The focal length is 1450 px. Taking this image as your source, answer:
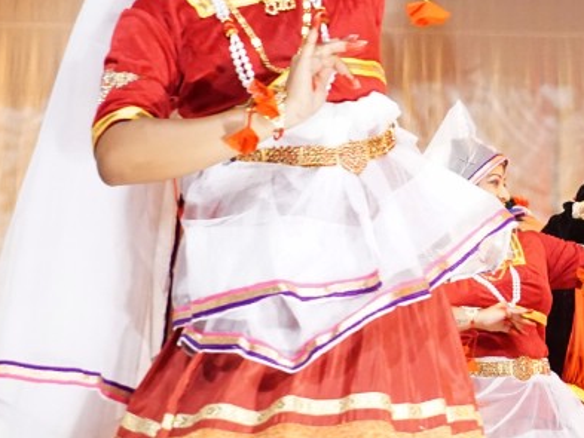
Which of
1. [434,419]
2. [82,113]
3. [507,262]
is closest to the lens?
[434,419]

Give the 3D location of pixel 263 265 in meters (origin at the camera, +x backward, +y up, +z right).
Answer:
(-2.27, -0.07, -0.04)

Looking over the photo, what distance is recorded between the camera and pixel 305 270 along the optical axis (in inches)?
88.9

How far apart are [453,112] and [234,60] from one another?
167 centimetres

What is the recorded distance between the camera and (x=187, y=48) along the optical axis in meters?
2.47

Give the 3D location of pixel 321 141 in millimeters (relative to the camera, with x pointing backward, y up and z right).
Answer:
(-2369, 126, 49)

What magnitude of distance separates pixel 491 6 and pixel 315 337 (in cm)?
211

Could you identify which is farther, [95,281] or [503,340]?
[503,340]

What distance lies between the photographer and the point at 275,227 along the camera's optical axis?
229cm

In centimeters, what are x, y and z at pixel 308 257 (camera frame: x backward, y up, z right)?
(-227, -6, 3)

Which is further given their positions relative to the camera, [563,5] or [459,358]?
[563,5]

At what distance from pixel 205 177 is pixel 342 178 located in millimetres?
231

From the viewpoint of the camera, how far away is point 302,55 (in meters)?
2.20

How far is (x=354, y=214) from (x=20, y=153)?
2.04 m

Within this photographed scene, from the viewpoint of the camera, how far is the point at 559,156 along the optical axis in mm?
4075

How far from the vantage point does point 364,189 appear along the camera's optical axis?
2365 millimetres

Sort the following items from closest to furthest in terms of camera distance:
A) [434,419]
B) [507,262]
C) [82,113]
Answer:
[434,419], [82,113], [507,262]

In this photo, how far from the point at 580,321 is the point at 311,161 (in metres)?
1.71

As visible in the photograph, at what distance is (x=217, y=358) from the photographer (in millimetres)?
2334

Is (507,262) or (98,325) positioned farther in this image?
(507,262)

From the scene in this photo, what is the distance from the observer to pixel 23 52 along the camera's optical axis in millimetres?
4192

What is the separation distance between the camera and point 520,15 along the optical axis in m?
4.12

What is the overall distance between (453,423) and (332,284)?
0.28m
